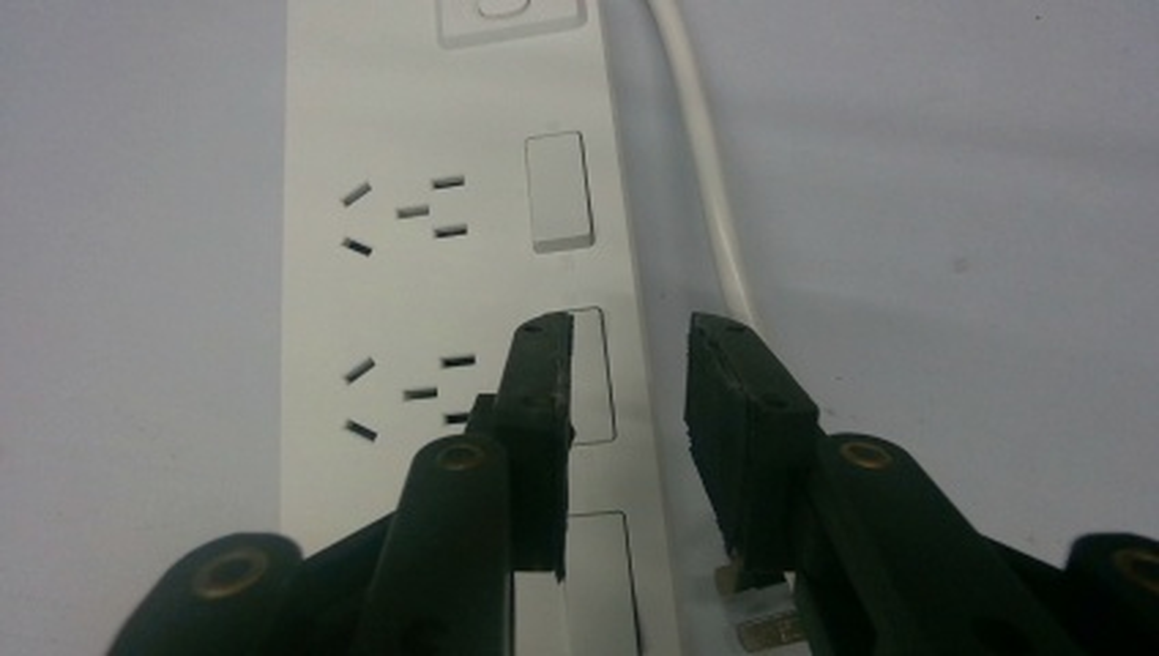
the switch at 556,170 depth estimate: 140 millimeters.
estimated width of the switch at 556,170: 13 millimeters.
